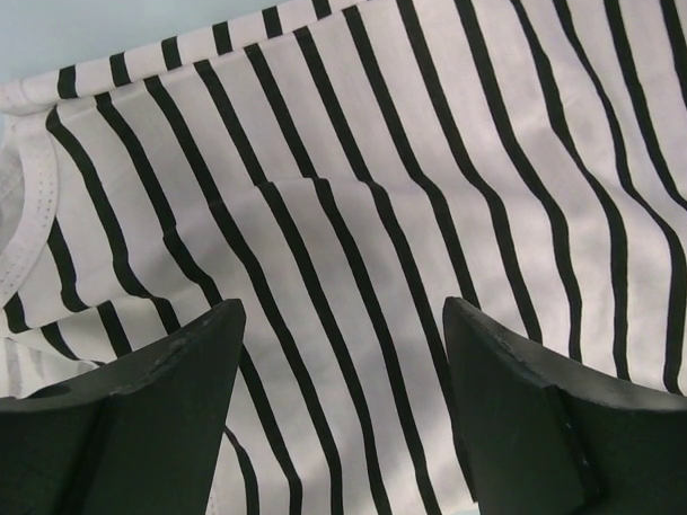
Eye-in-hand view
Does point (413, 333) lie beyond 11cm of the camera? Yes.
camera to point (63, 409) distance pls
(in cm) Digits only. 5.9
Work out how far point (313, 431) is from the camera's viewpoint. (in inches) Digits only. 7.6
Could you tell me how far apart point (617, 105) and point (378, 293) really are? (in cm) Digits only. 11.9
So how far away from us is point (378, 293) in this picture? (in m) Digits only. 0.182
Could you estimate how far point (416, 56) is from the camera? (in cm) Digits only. 16.9
